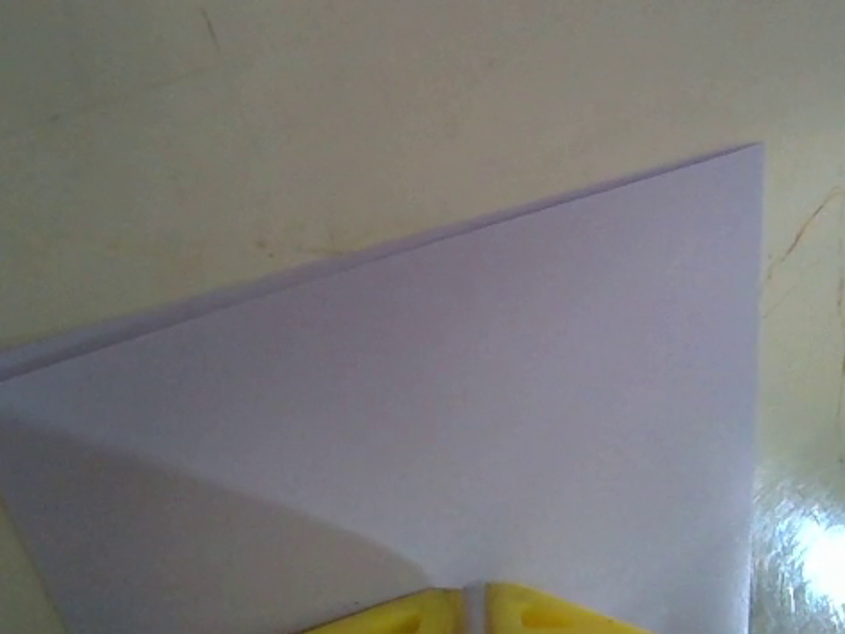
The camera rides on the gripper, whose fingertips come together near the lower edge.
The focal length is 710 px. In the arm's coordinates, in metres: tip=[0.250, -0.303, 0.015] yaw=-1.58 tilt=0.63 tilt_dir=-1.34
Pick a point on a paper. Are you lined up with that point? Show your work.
Paper: at (512, 398)
Spot straight below the gripper: (463, 619)
Offset right in the picture: about 0.007 m
Offset up in the picture: about 0.030 m
Picture right, in the arm's axes = (cos(yaw), sin(yaw)) = (cos(-1.58), sin(-1.58)) = (-0.009, -1.000)
Picture up, in the arm's axes = (-sin(yaw), cos(yaw)) = (1.000, -0.009)
Move = offset right * picture right + offset up * picture up = 0.007 * (-0.009, -1.000) + 0.030 * (1.000, -0.009) = (0.030, -0.007) m
Goal = tip + move = (0.250, -0.303) + (0.030, -0.007) = (0.280, -0.310) m
Distance to move = sqrt(0.030^2 + (-0.007)^2) = 0.031 m
Lined up (within 0.02 m)? 0.031 >= 0.02, so no
